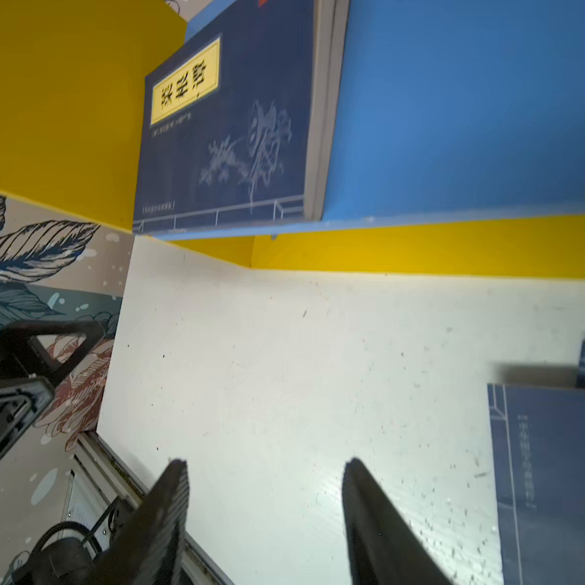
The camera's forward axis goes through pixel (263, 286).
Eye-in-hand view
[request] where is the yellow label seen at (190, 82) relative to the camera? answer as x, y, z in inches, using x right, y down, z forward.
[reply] [-2.1, -5.5, 9.3]
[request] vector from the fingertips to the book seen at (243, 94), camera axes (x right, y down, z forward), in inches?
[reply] [-0.5, -6.3, 4.1]
